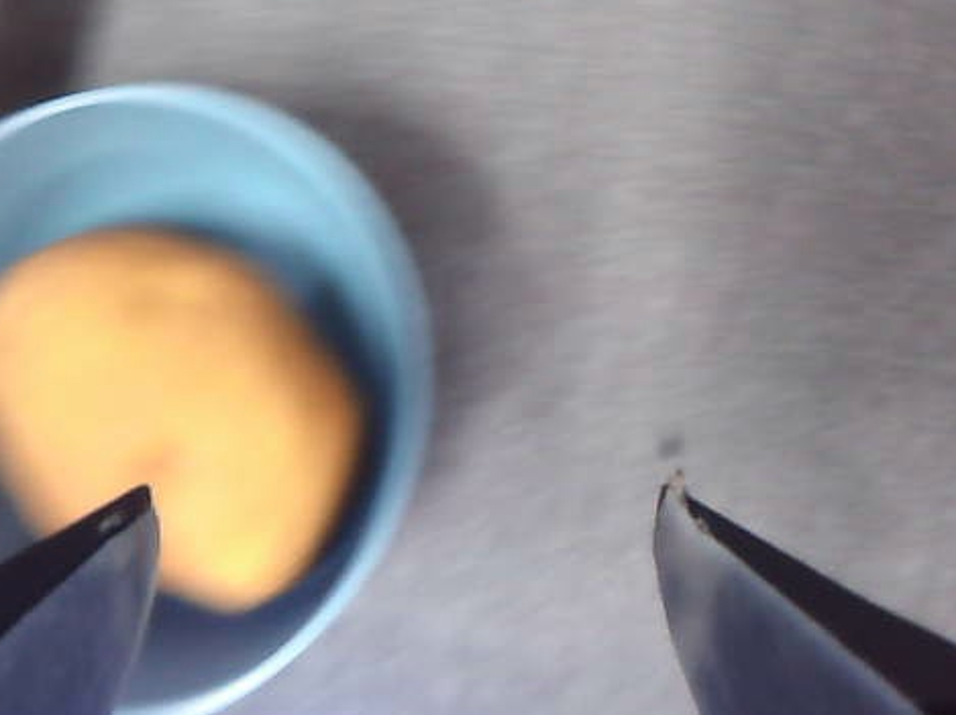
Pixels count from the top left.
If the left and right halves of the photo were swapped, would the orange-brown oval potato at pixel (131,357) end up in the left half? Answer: no
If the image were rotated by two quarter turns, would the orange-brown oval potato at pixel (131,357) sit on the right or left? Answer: right
